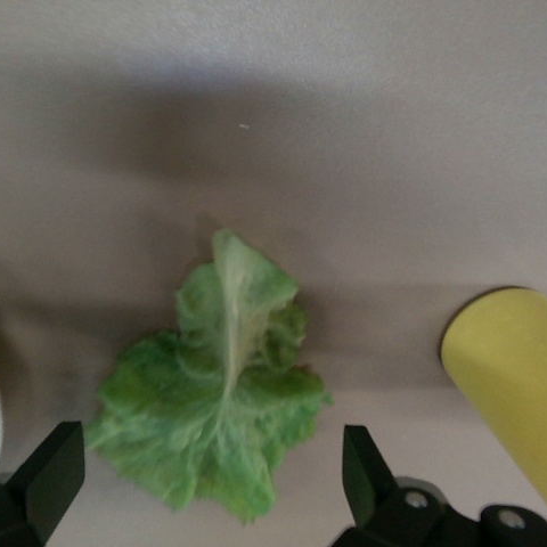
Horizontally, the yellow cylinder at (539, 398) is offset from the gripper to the right.
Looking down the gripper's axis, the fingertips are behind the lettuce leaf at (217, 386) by 0.05 m.
